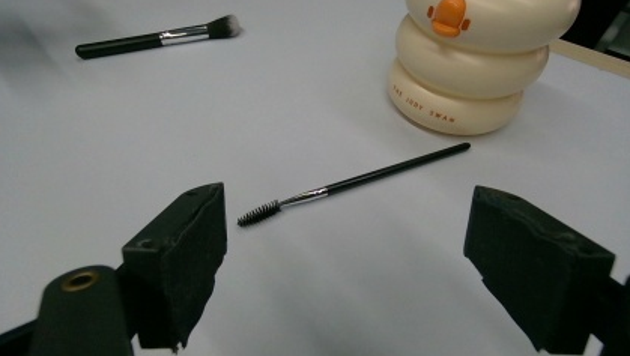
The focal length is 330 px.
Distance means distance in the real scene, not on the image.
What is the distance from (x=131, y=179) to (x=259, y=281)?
11.4 cm

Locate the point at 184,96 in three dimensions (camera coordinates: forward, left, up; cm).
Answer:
(27.2, 10.9, 6.8)

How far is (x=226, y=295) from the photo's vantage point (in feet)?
0.54

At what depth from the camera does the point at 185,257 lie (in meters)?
0.07

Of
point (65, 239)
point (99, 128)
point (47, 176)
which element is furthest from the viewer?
point (99, 128)

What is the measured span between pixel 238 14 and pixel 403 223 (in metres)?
0.32

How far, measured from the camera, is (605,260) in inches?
2.49

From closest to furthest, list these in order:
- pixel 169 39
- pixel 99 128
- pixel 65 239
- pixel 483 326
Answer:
pixel 483 326
pixel 65 239
pixel 99 128
pixel 169 39

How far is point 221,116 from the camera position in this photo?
0.26 m

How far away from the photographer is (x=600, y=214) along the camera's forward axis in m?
0.20

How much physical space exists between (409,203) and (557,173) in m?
0.11

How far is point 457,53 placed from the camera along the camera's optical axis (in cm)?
19.8

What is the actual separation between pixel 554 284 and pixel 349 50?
0.987ft

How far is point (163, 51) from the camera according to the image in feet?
1.05

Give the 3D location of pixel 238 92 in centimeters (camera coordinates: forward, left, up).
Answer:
(27.7, 6.5, 7.3)

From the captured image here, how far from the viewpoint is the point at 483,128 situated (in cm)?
23.0

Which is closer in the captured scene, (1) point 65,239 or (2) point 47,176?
(1) point 65,239

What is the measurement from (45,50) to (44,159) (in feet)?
0.54

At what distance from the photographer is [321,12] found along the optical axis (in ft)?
1.27

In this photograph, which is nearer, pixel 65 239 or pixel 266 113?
pixel 65 239

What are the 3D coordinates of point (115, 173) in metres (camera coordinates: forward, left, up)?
(0.215, 0.133, 0.003)

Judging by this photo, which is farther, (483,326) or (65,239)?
(65,239)
